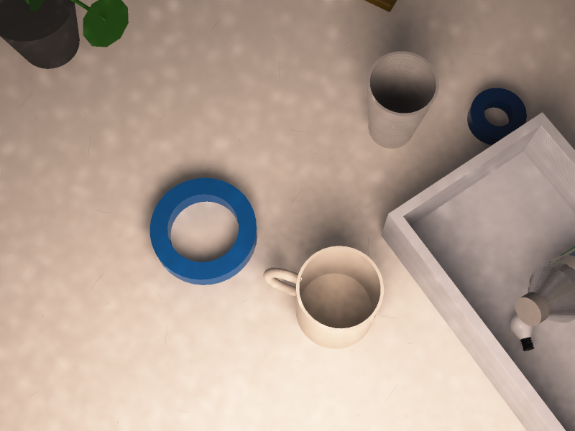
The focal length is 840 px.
Prompt: I need to know if the cup seen at (399, 93) is closer than 80 inches to the camera. (Y/N)
Response: Y

Prompt: Tell me the distance from the camera to the surface at (99, 331). Give it in inches.
Response: 35.0 inches

Prompt: Find the depth of the mug seen at (333, 295). Give it in inches.
Response: 35.3 inches

